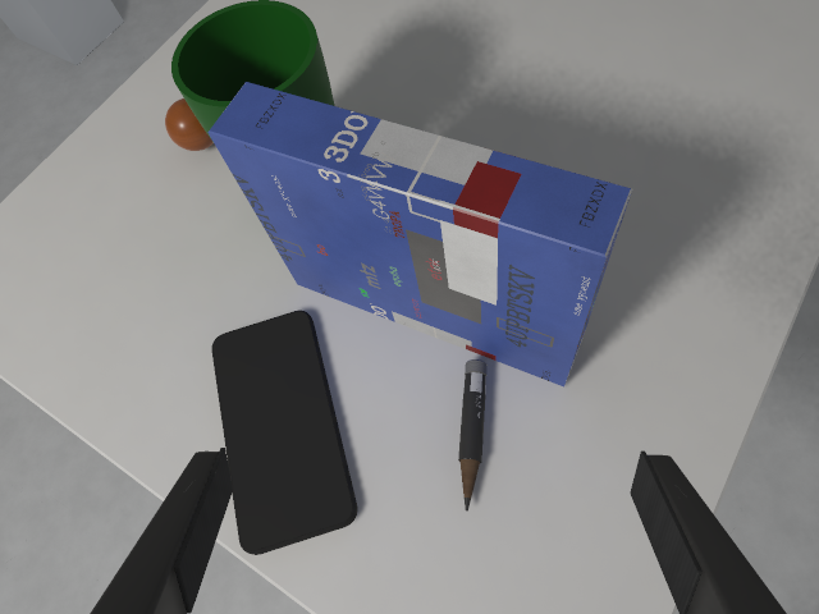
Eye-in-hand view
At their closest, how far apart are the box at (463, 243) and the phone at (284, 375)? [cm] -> 2
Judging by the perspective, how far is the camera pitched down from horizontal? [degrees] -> 62
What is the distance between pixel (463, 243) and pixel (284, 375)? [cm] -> 18
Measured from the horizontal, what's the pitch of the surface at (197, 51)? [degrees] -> 89
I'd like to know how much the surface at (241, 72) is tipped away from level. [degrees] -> 86
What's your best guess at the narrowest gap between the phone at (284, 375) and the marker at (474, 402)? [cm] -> 7
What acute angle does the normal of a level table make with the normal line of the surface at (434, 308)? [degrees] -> 90
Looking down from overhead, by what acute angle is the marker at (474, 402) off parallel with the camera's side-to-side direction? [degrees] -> 84
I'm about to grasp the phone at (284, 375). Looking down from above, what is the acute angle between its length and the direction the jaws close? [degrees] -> 73
